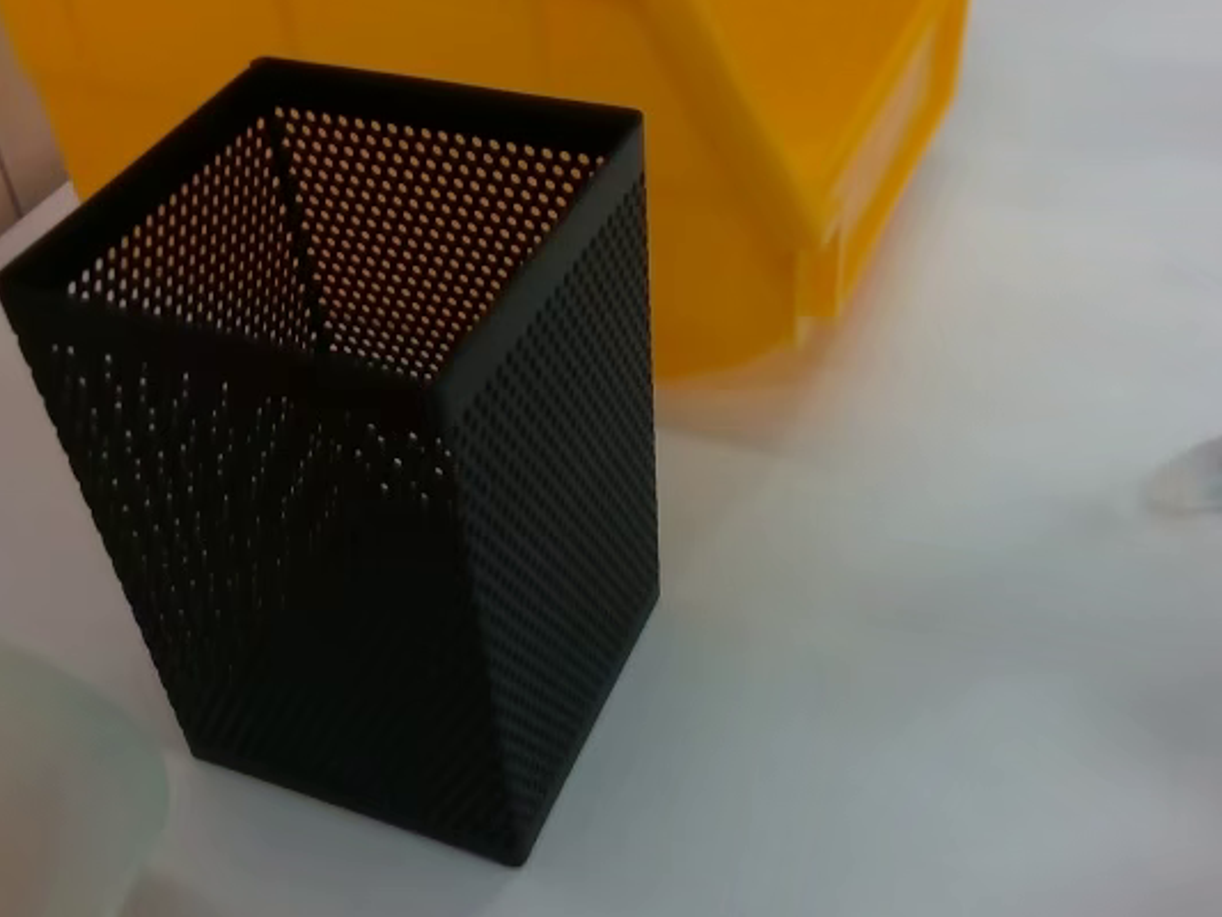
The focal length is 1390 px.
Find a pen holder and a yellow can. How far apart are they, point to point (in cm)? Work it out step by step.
Pen holder: at (361, 526), depth ≈ 19.7 cm
Yellow can: at (748, 88), depth ≈ 26.5 cm
Difference in the image plane ≈ 10.4 cm
Depth difference = 26.5 − 19.7 = 6.8 cm
Straight-line distance = √(difference in the image plane² + depth difference²) = √(10.4² + 6.8²) = 12.4 cm
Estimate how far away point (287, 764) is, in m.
0.254
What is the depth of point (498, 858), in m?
0.245
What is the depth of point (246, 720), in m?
0.249
